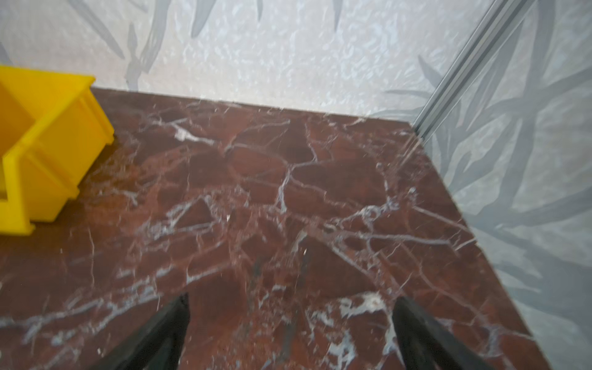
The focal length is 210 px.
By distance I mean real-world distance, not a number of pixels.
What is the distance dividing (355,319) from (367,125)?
32.9 centimetres

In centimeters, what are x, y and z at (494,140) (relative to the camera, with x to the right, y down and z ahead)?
(33.1, -6.9, 33.4)

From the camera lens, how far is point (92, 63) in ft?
1.232

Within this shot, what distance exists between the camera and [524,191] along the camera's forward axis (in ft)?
0.959

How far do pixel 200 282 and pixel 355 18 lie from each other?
1.371 ft

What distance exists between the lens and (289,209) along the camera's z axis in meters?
0.279

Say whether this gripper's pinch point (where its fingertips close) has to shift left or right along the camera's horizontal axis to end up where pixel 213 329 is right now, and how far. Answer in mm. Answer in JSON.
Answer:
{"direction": "left", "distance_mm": 68}

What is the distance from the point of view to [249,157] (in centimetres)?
32.5

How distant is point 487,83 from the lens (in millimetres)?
347

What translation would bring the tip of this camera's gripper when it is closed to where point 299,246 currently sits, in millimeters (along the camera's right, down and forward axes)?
(15, 17, 156)

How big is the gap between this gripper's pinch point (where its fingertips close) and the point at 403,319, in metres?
0.049

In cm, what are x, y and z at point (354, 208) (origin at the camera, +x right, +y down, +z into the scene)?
(9.4, 3.0, 29.4)

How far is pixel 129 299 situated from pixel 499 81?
564 millimetres

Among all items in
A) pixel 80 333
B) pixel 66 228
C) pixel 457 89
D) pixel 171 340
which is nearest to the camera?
pixel 171 340

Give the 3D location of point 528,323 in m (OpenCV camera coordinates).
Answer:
(0.322, 0.171, 0.279)

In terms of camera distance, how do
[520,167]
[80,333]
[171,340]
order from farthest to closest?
[520,167] > [80,333] > [171,340]

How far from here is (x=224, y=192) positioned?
28.1 cm

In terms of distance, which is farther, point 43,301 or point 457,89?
point 457,89

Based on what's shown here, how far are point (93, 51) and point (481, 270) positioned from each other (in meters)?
0.671

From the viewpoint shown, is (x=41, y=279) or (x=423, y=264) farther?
(x=423, y=264)

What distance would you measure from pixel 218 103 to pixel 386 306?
0.397 meters

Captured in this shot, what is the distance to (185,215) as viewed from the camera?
25.4cm

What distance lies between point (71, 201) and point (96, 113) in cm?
10.9

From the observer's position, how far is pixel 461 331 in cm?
21.9

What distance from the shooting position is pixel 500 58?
1.081 ft

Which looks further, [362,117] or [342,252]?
[362,117]

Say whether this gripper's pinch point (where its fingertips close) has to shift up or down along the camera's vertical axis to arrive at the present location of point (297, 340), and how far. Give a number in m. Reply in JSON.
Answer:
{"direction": "down", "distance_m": 0.085}
